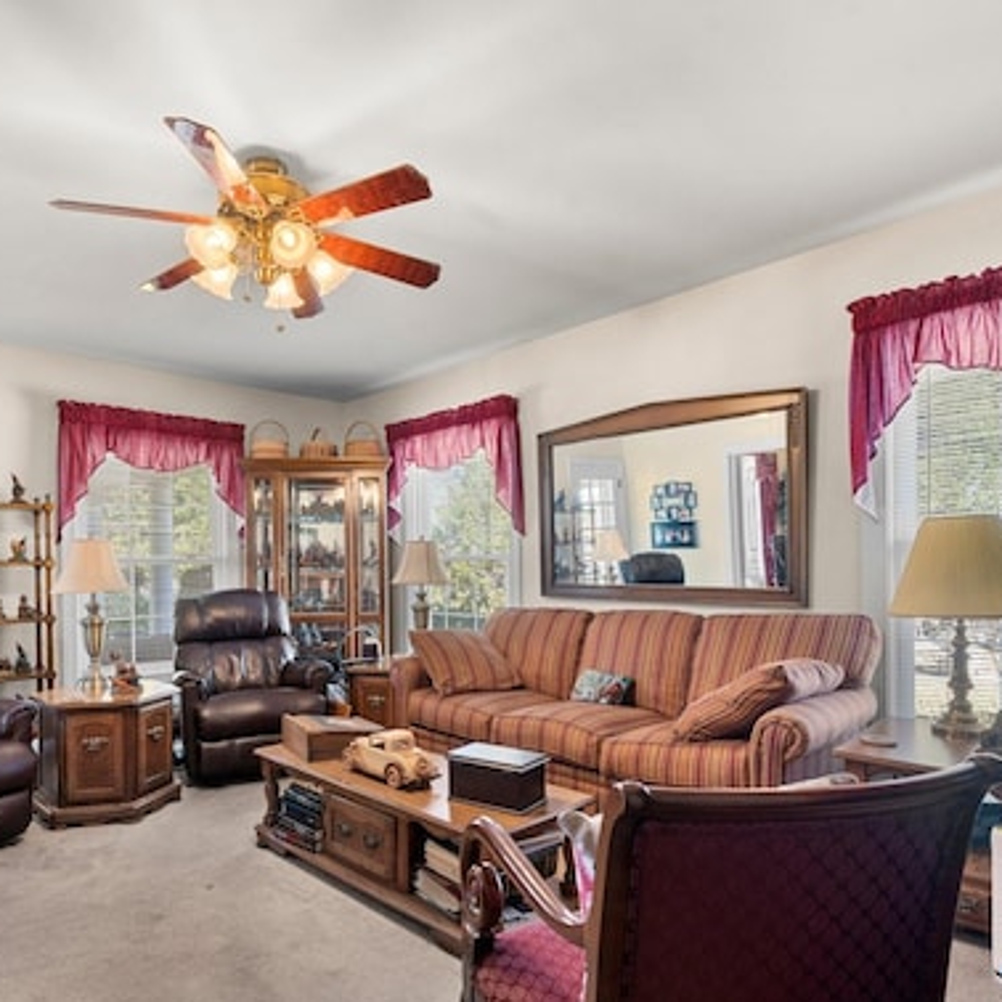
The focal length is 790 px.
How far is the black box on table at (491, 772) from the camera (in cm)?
245.9
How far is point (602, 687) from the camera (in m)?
3.88
